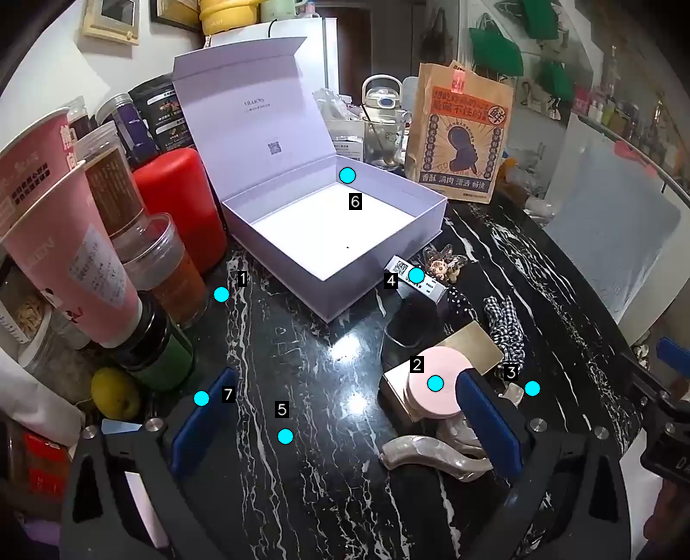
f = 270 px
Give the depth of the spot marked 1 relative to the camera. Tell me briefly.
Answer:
Roughly 0.293 m.
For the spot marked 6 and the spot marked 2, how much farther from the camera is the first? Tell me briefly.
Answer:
0.274 m.
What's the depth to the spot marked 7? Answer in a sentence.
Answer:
I'd say 0.078 m.
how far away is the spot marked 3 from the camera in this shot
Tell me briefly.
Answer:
Looks like 0.204 m.
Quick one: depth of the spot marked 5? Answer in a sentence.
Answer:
I'd estimate 0.192 m.
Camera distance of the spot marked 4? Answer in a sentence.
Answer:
It's about 0.194 m away.
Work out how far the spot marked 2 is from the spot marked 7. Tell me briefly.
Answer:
About 0.140 m apart.
